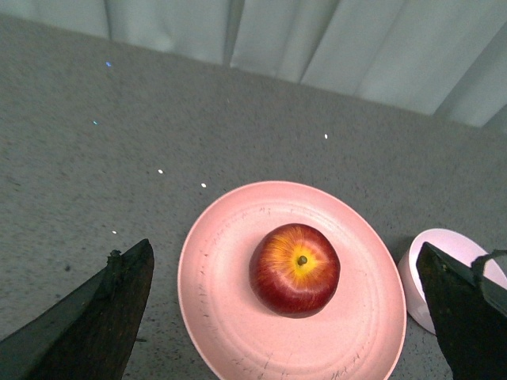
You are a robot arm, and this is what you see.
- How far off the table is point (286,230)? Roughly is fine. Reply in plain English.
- It's 7 cm up.
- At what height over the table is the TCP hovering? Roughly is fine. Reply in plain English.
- The drop is 21 cm.
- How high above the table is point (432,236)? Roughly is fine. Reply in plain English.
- It's 4 cm up.
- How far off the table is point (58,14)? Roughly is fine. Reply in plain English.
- Its height is 2 cm.
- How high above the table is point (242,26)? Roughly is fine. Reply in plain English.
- Its height is 8 cm.
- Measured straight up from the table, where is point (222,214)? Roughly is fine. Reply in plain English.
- Its height is 2 cm.
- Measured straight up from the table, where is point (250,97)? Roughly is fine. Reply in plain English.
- It's 0 cm up.
